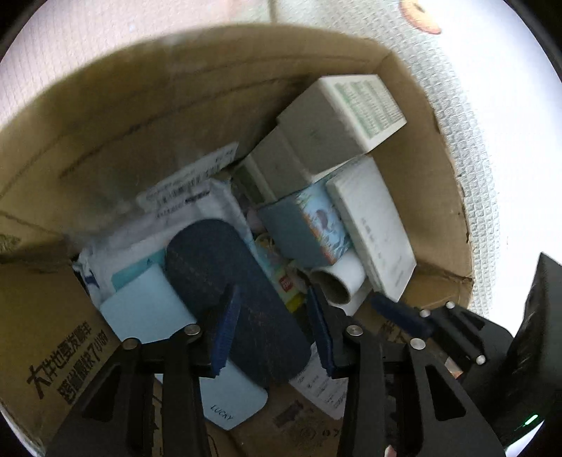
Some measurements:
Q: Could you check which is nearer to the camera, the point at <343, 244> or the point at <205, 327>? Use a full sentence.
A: In the comparison between the point at <343, 244> and the point at <205, 327>, the closer to the camera is the point at <205, 327>.
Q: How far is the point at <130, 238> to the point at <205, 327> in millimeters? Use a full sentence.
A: Measured in 3D, the distance from the point at <130, 238> to the point at <205, 327> is 102 millimeters.
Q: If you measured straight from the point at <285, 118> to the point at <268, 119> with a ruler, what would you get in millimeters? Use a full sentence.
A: The point at <285, 118> and the point at <268, 119> sit about 11 millimeters from each other.
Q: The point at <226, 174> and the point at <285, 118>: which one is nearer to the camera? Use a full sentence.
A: Of the point at <226, 174> and the point at <285, 118>, nearest the camera position is the point at <285, 118>.
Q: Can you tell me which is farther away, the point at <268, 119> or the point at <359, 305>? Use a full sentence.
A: Comparing how far the point at <268, 119> and the point at <359, 305> are from the camera, the farther is the point at <359, 305>.
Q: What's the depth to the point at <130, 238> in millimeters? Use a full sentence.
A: Relative to the camera, the point at <130, 238> sits at a depth of 133 millimeters.
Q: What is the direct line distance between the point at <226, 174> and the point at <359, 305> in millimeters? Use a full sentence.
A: The point at <359, 305> lies at a distance from the point at <226, 174> of about 176 millimeters.
